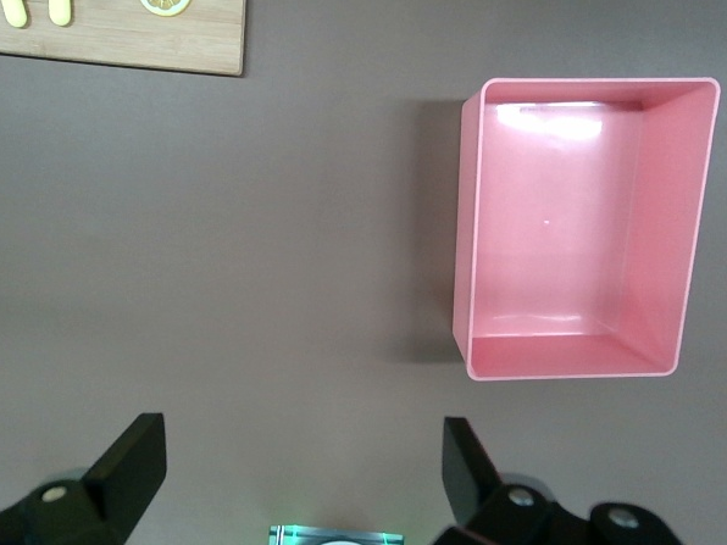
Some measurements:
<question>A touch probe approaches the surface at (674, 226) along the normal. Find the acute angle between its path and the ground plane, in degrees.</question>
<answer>~4 deg.</answer>
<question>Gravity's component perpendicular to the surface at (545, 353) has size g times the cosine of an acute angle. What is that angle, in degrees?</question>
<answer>~87 deg.</answer>
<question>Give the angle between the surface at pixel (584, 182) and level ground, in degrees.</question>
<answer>~0 deg.</answer>
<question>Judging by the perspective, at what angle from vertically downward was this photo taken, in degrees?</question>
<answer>~15 deg.</answer>
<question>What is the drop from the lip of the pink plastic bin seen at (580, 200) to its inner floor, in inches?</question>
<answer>~3.8 inches.</answer>
